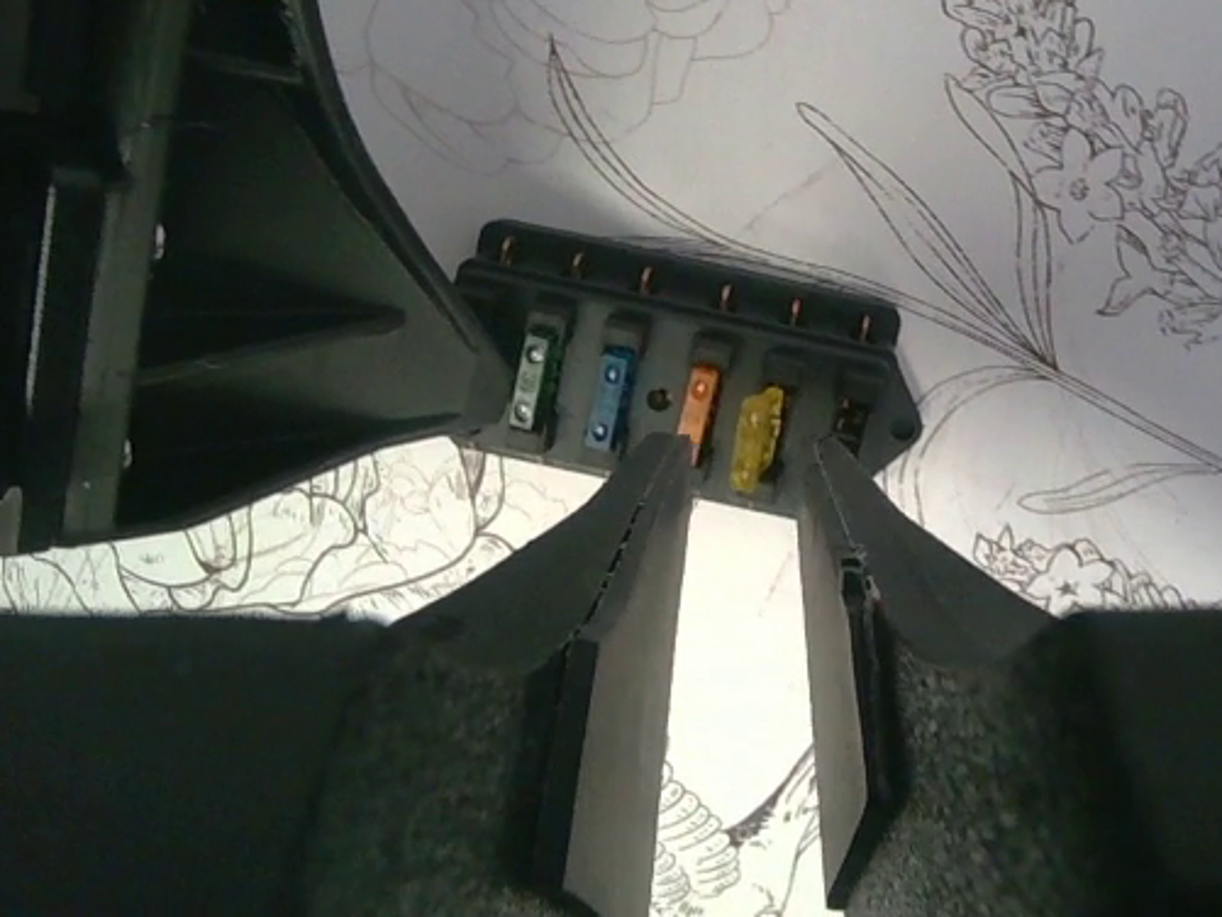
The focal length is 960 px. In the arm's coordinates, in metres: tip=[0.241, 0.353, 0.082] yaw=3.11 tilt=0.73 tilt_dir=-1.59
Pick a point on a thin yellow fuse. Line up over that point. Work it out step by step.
Thin yellow fuse: at (762, 410)
Spot straight below the gripper: (733, 395)
Error right in the image: about 0.006 m
Error up in the image: about -0.003 m
Image right, in the arm's axes = (cos(yaw), sin(yaw)) = (cos(3.11), sin(3.11)) = (-1.000, 0.032)
Image up, in the arm's axes = (-sin(yaw), cos(yaw)) = (-0.032, -1.000)
Move = error right * image right + error up * image up = 0.006 * (-1.000, 0.032) + (-0.003) * (-0.032, -1.000) = (-0.006, 0.003) m
Target = tip + move = (0.241, 0.353) + (-0.006, 0.003) = (0.235, 0.356) m
Length of the move = sqrt((-0.006)^2 + 0.003^2) = 0.007 m
Lined up to begin with (within 0.02 m)? 0.007 < 0.02, so yes
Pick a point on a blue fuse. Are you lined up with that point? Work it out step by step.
Blue fuse: at (606, 428)
Spot straight below the gripper: (733, 395)
Error right in the image: about -0.027 m
Error up in the image: about -0.007 m
Image right, in the arm's axes = (cos(yaw), sin(yaw)) = (cos(3.11), sin(3.11)) = (-1.000, 0.032)
Image up, in the arm's axes = (-sin(yaw), cos(yaw)) = (-0.032, -1.000)
Move = error right * image right + error up * image up = -0.027 * (-1.000, 0.032) + (-0.007) * (-0.032, -1.000) = (0.027, 0.006) m
Target = tip + move = (0.241, 0.353) + (0.027, 0.006) = (0.268, 0.359) m
Length of the move = sqrt(0.027^2 + 0.006^2) = 0.028 m
Lined up (within 0.02 m)? 0.028 >= 0.02, so no
